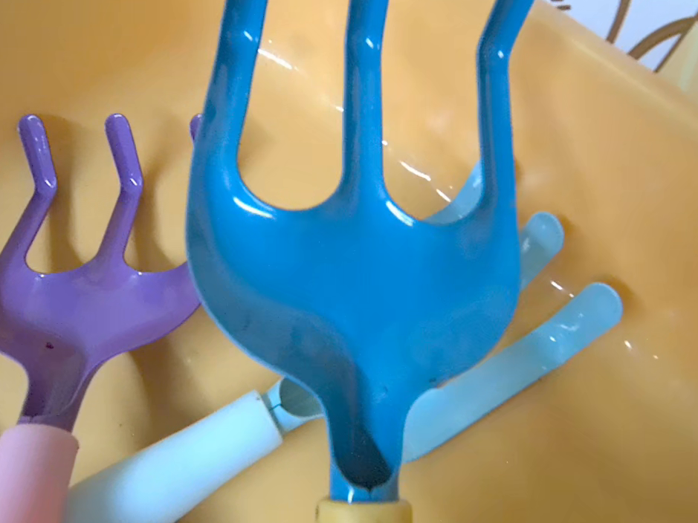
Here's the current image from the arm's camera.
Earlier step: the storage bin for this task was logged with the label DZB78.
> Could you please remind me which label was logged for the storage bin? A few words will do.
Label DZB78
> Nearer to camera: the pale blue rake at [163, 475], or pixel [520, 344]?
the pale blue rake at [163, 475]
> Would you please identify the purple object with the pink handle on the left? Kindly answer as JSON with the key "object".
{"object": "small hand rake"}
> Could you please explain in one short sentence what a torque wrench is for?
It tightens a nut or bolt to a chosen torque.
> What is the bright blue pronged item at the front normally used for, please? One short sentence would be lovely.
It is normally used for loosening and combing through soil or sand.
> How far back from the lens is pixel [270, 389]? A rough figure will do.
about 15 cm
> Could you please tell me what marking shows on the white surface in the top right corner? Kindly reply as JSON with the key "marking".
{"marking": "curved brown lines"}
